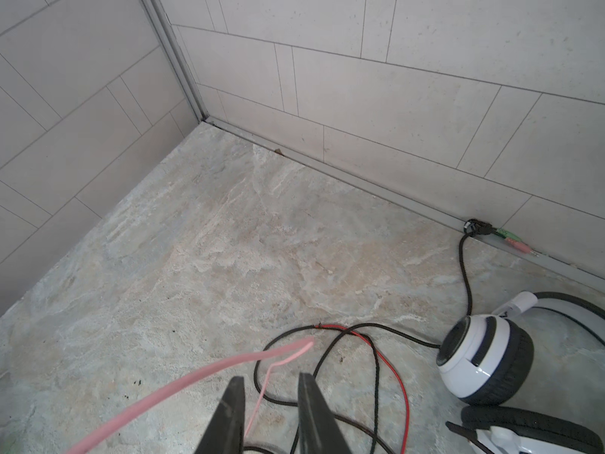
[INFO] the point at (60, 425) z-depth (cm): 33.9
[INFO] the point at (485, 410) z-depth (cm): 27.1
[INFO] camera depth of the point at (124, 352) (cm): 39.1
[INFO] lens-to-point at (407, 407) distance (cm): 33.4
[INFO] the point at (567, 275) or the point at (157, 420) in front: point at (157, 420)
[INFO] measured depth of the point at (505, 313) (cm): 35.5
